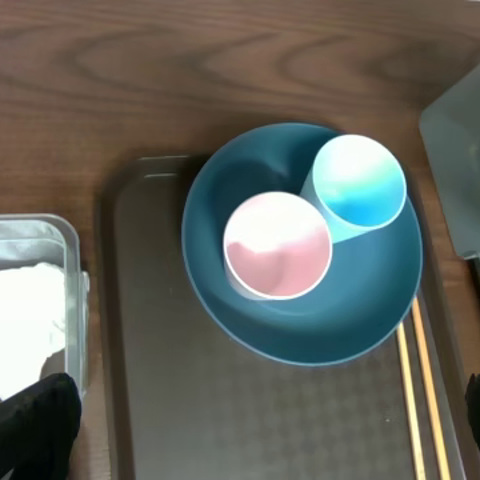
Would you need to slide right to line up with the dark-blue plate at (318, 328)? yes
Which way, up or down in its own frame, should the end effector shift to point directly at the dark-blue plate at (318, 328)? down
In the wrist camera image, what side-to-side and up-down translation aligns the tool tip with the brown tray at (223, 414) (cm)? 4.1 centimetres to the left, then 20.2 centimetres down
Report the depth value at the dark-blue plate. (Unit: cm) 37.2 centimetres
